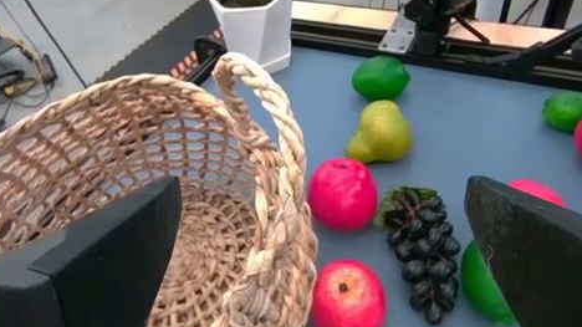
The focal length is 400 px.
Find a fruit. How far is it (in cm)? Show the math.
Position in the image: (378, 143)
Edges: (372, 160), (396, 106)
Span in pixels = sqrt((396 - 372)^2 + (160 - 106)^2) = 59 px
Real span: about 7.8 cm
Depth = focal length * real span / span in pixels = 400 * 7.8 / 59 = 52.9 cm
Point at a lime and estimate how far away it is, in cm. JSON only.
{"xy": [566, 106], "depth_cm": 53.4}
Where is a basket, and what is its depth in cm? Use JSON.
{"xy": [141, 129], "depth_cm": 44.8}
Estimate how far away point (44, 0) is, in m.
3.505
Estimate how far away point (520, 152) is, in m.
0.536
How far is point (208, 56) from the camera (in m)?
0.818
